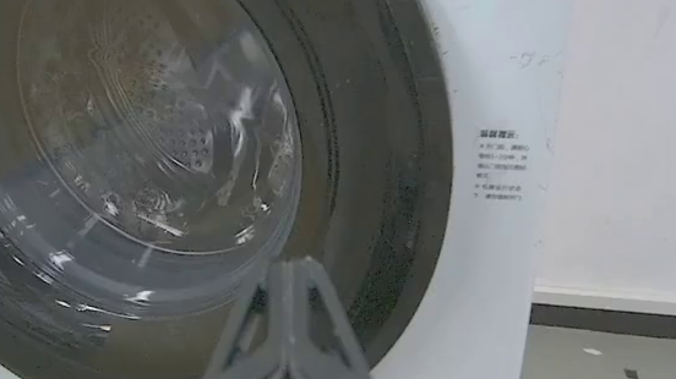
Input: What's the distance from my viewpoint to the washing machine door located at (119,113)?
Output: approximately 47.8 cm
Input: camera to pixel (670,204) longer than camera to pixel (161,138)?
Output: yes
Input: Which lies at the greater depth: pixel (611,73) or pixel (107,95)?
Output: pixel (611,73)
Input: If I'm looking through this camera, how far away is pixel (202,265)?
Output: approximately 50.9 cm
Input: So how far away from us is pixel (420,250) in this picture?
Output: approximately 37.4 cm
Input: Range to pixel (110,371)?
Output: approximately 49.5 cm
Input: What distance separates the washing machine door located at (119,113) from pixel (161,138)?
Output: approximately 3.9 cm
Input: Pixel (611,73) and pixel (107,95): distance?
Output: approximately 63.9 cm
